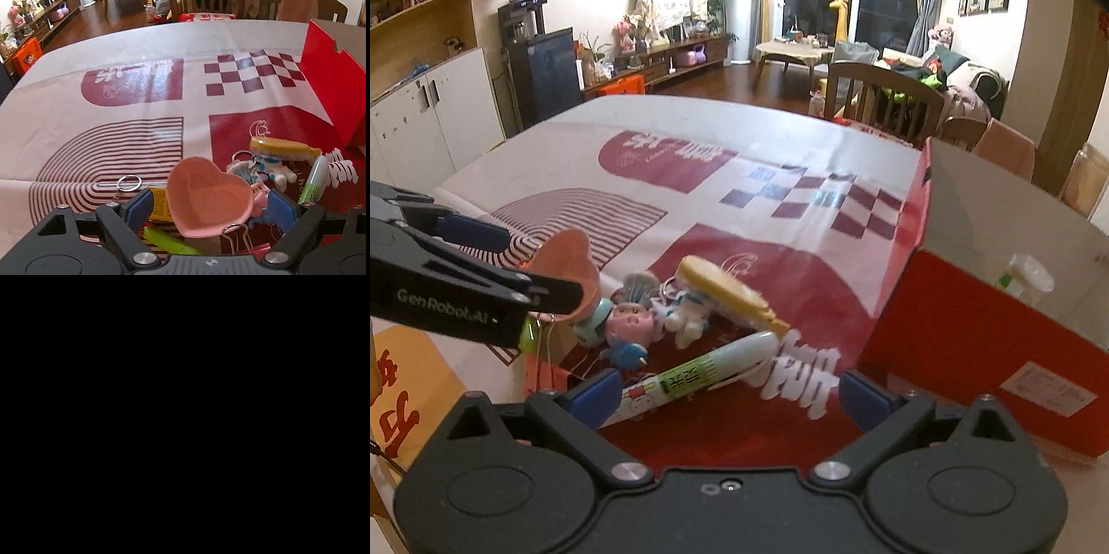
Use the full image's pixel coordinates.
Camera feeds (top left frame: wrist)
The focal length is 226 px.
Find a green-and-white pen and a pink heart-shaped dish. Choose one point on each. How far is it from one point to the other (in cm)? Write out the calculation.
Green-and-white pen: pixel (315, 178), depth ≈ 22.1 cm
Pink heart-shaped dish: pixel (208, 199), depth ≈ 18.6 cm
Gap in the image plane ≈ 11.5 cm
Depth gap = 22.1 - 18.6 = 3.5 cm
Straight-line distance = √(gap in the image plane² + depth gap²) = √(11.5² + 3.5²) = 12.0 cm
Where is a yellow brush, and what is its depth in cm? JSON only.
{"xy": [282, 148], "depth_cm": 23.2}
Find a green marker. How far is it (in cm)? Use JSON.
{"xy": [169, 241], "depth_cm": 19.6}
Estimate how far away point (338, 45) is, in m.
0.364
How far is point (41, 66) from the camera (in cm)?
47.0
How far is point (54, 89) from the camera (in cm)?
38.7
